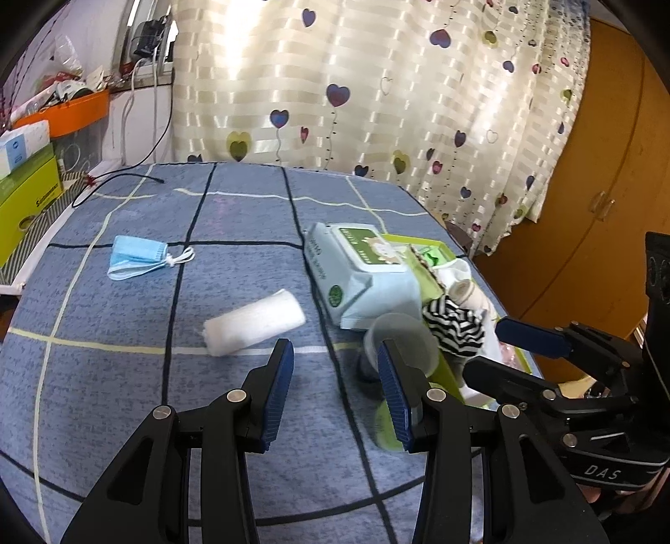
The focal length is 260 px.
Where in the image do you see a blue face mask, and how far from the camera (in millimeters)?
(136, 256), 232 millimeters

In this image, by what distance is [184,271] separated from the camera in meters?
0.27

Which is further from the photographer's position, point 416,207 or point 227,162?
point 416,207

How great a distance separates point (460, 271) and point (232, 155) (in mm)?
546

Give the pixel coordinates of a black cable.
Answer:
(132, 174)

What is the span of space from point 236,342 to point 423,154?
0.72 m

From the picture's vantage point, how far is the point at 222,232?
33.9 cm

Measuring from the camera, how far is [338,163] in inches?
27.07

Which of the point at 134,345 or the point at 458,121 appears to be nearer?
the point at 134,345

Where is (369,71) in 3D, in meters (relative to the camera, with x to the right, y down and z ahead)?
(0.091, -0.519, 0.479)

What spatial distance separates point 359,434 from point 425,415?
0.16 meters

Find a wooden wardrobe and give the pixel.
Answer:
(607, 188)

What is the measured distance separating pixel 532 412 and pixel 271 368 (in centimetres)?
11.8

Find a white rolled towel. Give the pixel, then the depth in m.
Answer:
(254,322), 0.227 m

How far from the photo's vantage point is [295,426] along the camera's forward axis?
0.626 feet

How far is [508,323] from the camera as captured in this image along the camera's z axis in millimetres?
148

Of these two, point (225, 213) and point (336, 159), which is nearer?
point (225, 213)

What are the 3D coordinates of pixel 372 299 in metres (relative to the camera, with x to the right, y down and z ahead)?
(0.038, 0.018, 0.249)

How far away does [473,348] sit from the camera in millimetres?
230

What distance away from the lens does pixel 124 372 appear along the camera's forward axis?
0.17m

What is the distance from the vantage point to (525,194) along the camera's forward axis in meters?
0.76
